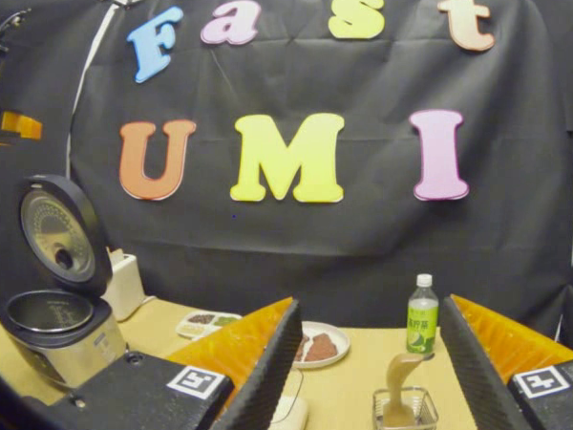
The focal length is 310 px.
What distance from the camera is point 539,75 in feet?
2.137

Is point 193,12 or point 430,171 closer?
point 430,171

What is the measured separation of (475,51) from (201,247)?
118.7cm

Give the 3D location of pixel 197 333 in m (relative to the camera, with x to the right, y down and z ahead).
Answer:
(-0.240, 0.331, 0.693)

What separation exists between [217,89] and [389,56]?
1.952 feet

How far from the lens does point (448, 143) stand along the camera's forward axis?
0.785 m

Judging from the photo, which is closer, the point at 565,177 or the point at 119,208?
the point at 565,177

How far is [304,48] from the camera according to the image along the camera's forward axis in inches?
35.28

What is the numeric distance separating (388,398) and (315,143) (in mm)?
799

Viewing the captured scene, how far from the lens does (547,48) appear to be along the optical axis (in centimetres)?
62.0

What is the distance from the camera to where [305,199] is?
930 mm

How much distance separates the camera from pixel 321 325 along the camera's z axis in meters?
0.725

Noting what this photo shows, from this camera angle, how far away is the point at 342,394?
1.529 ft

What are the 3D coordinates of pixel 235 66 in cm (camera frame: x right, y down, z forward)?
(-21.0, -56.8, 94.7)

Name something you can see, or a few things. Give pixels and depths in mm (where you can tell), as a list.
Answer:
- green bottle [422, 327]: 528 mm
- white appliance [124, 284]: 740 mm
- open rice cooker [60, 315]
- wooden spoon [397, 377]
- white dish [285, 420]
- small tray [205, 322]: 757 mm

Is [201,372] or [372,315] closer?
[201,372]

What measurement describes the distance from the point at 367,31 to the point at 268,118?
1.599 feet

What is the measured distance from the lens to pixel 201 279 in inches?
38.90
